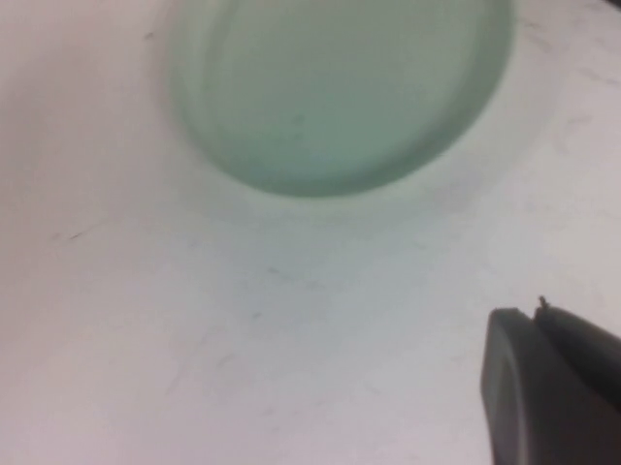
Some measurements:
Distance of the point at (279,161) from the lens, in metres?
Somewhere near 0.332 m.
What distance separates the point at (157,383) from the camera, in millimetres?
307 mm from the camera.
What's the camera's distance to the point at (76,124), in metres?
Somewhere near 0.360 m.
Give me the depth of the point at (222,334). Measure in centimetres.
About 30.9 cm.
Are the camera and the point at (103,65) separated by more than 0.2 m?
Yes
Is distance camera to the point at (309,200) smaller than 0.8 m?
Yes
